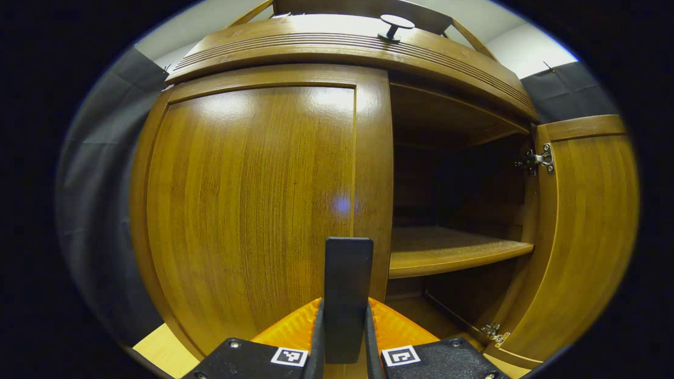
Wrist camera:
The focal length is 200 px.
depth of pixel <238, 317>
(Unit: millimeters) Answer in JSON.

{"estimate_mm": 142}

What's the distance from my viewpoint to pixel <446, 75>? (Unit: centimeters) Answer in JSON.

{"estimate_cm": 15.9}

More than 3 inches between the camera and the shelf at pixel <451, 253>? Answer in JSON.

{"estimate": true}

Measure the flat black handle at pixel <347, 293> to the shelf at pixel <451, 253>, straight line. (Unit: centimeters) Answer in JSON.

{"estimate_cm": 15.5}

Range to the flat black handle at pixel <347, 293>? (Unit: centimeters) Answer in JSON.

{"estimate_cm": 11.5}

